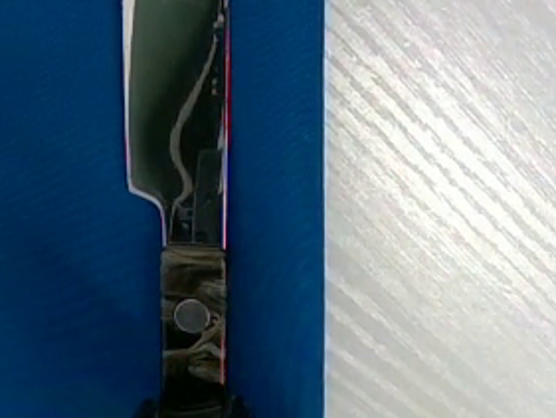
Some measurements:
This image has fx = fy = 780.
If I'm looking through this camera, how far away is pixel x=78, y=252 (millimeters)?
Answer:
136
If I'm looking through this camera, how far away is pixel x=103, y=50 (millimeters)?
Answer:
131
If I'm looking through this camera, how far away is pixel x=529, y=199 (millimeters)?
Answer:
151
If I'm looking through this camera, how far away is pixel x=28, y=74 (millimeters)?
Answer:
129
